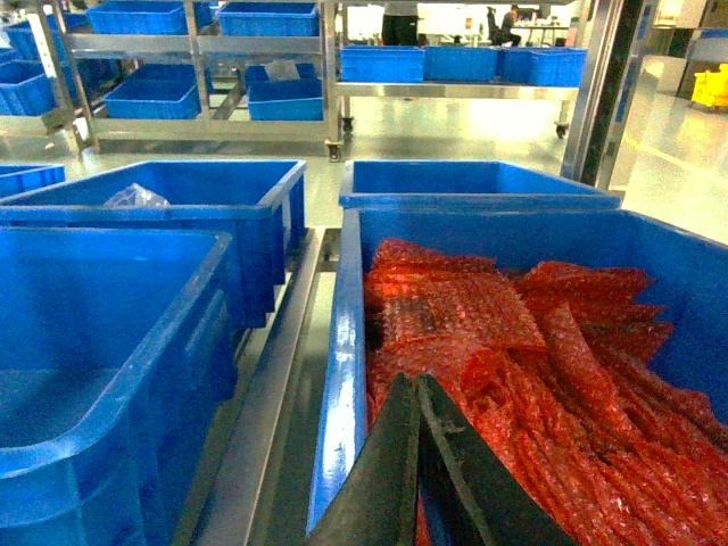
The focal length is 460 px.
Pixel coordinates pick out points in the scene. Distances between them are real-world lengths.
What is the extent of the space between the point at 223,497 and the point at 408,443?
31.6cm

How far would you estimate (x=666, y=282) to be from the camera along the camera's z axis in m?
0.483

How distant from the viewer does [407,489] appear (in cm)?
6.5

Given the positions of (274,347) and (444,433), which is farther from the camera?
(274,347)

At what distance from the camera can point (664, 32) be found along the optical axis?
27.77 inches

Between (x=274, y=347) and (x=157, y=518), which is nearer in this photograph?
(x=157, y=518)

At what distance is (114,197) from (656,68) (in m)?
0.941

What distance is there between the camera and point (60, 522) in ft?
0.597

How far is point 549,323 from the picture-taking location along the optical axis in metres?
0.434

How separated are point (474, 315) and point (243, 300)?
29.6cm

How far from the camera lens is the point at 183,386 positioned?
295mm

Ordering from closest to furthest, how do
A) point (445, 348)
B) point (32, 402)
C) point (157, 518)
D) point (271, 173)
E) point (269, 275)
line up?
point (157, 518) → point (445, 348) → point (32, 402) → point (269, 275) → point (271, 173)

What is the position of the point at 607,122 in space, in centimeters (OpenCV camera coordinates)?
(40.1, -27.3, 77.1)

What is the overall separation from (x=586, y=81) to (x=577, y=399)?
0.636 m

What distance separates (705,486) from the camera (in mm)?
275

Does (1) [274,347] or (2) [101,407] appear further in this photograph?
(1) [274,347]

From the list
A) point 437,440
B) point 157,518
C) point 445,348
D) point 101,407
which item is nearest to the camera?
point 437,440

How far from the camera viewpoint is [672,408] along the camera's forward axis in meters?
0.356

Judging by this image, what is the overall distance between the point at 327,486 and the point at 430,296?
300mm

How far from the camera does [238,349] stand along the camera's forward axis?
56.8cm

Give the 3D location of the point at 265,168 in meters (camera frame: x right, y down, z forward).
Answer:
(-0.225, -0.241, 0.965)

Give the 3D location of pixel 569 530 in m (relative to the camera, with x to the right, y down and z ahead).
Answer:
(0.097, 0.123, 0.224)
